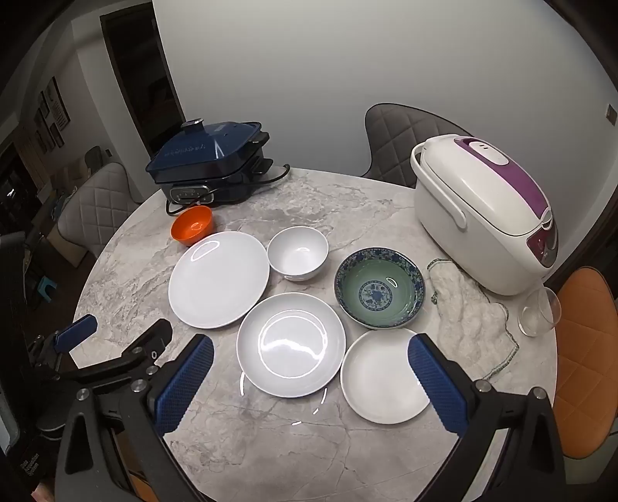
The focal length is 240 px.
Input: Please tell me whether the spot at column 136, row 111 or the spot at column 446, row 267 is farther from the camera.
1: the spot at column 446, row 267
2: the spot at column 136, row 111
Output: 2: the spot at column 136, row 111
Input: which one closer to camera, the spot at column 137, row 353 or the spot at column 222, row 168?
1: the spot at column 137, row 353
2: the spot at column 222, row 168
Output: 1: the spot at column 137, row 353
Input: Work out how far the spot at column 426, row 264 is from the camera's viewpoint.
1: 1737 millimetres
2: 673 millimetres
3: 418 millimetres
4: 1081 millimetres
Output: 3: 418 millimetres
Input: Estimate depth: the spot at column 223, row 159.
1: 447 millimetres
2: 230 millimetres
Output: 1: 447 millimetres
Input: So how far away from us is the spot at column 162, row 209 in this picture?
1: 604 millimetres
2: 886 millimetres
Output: 1: 604 millimetres
